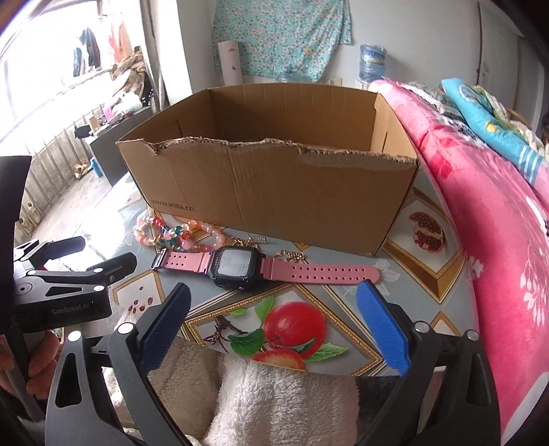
The pink-strapped digital watch at (236, 264) appears at a camera distance of 18.5 centimeters.
The open cardboard box at (275, 192) has a depth from the camera of 17.0 centimeters.
The camera is separated from the surface at (398, 199) by 13.0 centimeters.
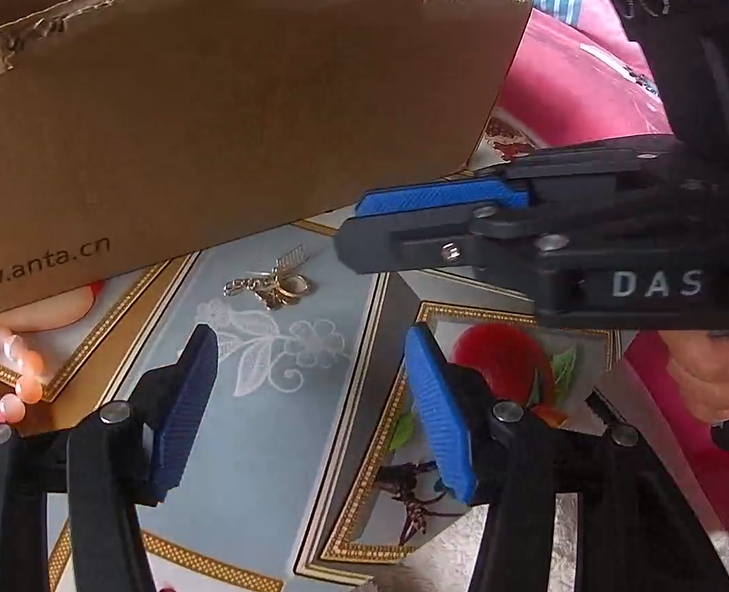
The big cardboard box at (147, 124) appears at a camera distance of 10.5 centimeters.
The surface at (54, 380) has a depth from the camera of 11.6 centimeters.
The camera is separated from the table at (310, 381) by 14.4 centimeters.
